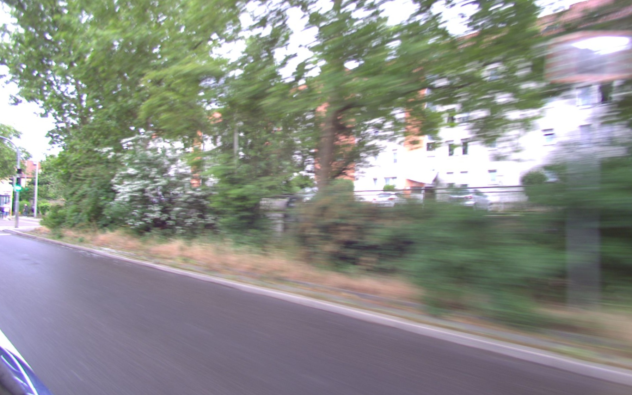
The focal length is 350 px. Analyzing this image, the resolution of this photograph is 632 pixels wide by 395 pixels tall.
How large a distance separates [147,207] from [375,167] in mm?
7987

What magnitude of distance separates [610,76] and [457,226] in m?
2.27

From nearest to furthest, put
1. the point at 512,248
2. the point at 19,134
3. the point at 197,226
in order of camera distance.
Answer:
the point at 512,248, the point at 197,226, the point at 19,134

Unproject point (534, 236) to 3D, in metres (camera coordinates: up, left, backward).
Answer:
(-0.49, -2.83, -4.67)

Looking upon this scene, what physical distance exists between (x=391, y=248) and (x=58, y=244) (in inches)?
543

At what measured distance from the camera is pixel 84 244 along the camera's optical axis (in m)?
12.5

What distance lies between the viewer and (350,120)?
642 cm

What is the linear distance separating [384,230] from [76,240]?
1306 cm

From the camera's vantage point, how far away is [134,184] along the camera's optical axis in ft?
35.0

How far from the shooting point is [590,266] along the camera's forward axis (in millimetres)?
3928

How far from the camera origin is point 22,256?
10788 mm

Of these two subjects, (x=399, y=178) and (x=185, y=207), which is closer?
(x=185, y=207)

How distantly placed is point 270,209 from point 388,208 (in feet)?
9.94

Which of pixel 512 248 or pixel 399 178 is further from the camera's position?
pixel 399 178

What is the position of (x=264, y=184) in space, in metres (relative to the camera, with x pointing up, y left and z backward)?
(0.31, 1.25, -8.56)

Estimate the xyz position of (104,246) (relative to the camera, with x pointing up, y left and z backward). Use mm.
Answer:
(-1584, 7039, -11426)

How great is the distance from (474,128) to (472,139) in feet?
0.99

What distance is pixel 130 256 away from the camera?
9.97 metres

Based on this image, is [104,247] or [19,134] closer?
[104,247]

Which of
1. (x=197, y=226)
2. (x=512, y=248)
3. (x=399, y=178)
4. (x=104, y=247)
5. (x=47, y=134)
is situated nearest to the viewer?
(x=512, y=248)

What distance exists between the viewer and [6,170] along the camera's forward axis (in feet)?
144

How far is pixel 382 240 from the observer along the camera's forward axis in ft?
18.7

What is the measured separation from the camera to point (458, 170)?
30.1 m
